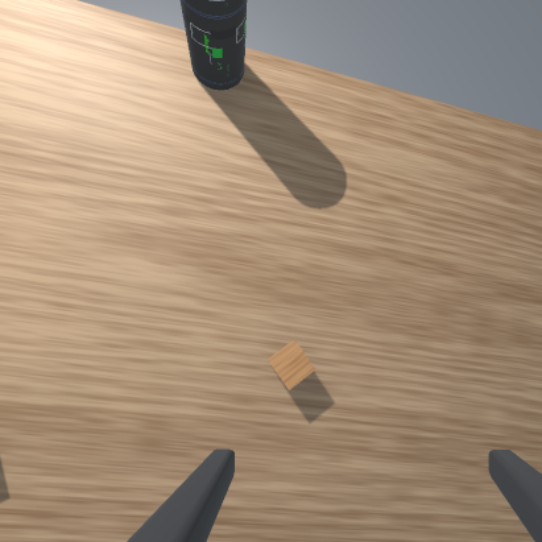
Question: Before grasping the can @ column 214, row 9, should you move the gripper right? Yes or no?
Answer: No.

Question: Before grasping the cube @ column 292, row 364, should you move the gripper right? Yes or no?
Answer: No.

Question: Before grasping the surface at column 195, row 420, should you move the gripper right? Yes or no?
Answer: No.

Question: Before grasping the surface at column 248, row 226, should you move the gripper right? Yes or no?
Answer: No.

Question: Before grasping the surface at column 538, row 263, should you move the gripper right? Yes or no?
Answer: Yes.

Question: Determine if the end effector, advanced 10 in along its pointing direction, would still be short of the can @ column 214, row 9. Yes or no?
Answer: No.

